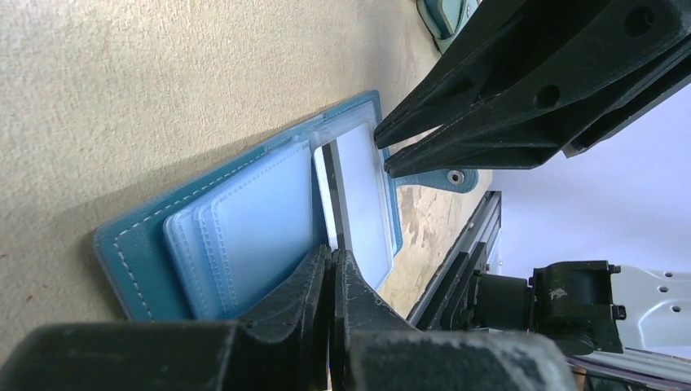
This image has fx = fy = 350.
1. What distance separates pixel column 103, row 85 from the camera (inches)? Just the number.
3.2
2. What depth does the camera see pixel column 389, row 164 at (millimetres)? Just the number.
183
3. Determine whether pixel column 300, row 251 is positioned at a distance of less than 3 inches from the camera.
No
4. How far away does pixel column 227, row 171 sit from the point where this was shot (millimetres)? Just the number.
107
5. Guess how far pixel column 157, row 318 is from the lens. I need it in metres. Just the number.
0.086
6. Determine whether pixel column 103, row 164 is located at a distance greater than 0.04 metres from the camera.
Yes
